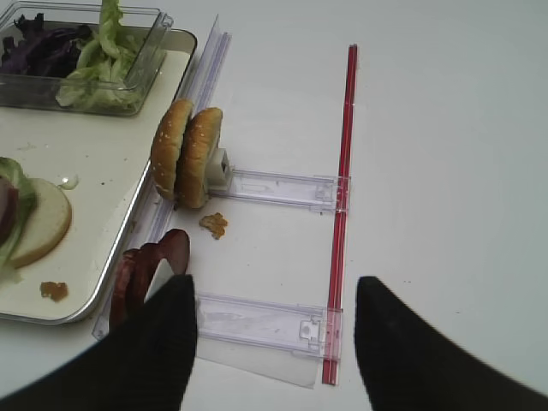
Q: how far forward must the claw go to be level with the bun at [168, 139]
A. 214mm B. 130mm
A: A
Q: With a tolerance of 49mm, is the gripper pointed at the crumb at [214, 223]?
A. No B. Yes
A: A
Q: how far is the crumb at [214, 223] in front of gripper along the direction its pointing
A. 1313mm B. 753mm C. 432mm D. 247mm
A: D
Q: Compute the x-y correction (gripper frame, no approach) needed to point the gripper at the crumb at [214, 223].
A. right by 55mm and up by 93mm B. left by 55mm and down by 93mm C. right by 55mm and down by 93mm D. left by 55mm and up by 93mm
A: B
